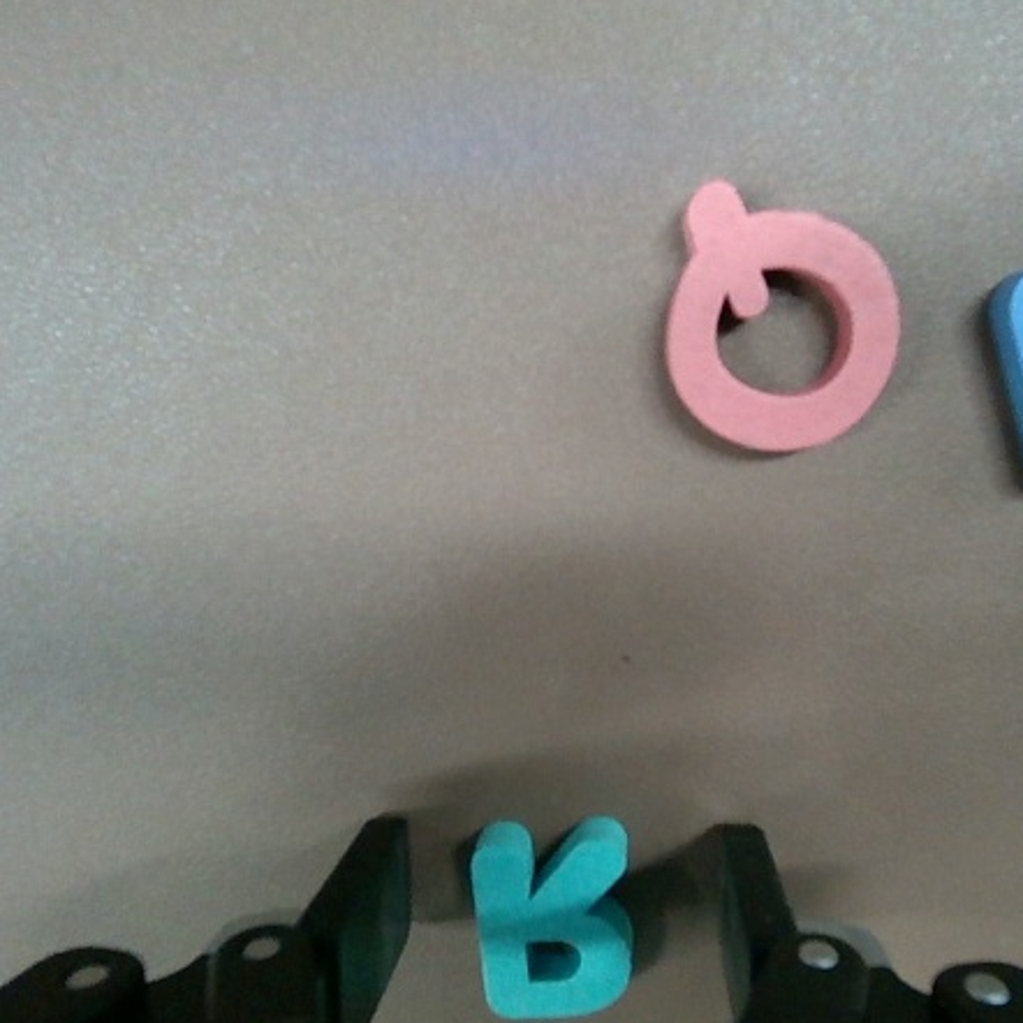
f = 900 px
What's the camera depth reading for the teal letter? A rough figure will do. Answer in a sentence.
The teal letter is at a depth of 14cm.
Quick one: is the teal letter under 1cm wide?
nope
